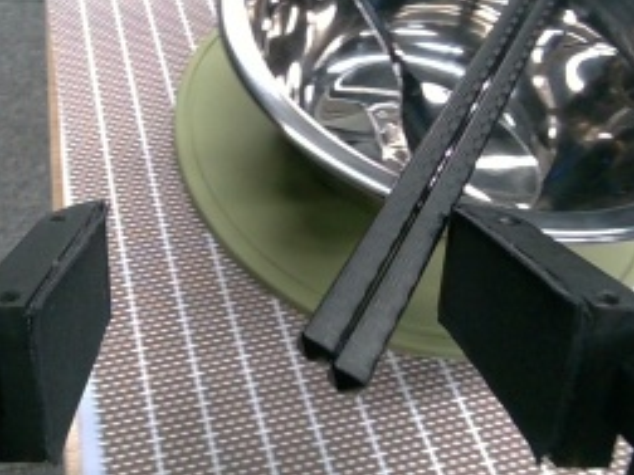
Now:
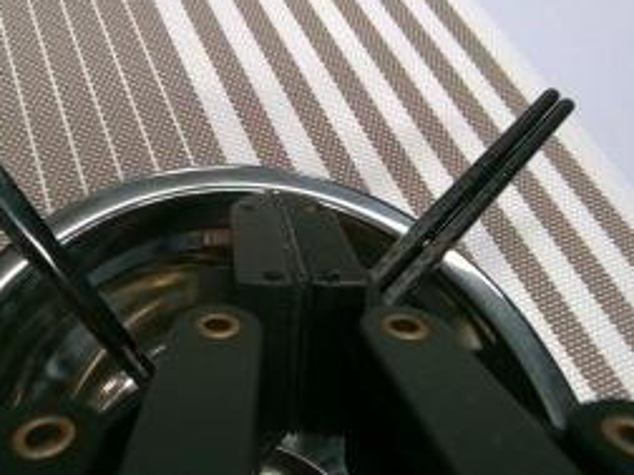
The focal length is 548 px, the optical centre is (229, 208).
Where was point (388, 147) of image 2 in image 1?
out of view
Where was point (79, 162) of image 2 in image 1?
out of view
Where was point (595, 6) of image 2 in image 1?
out of view
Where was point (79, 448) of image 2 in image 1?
on the gripper
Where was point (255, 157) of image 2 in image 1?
out of view
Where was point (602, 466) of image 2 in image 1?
on the gripper
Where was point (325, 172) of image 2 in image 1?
out of view
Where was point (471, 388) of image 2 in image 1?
on the gripper
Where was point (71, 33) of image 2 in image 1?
out of view
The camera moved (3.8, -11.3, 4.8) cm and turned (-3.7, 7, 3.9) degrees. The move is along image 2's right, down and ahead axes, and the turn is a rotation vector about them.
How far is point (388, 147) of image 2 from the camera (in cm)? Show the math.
Same point in image 1: out of view, so can't triangulate
Depth: about 21.0 cm
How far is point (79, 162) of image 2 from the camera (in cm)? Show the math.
Same point in image 1: out of view, so can't triangulate
Depth: about 19.0 cm
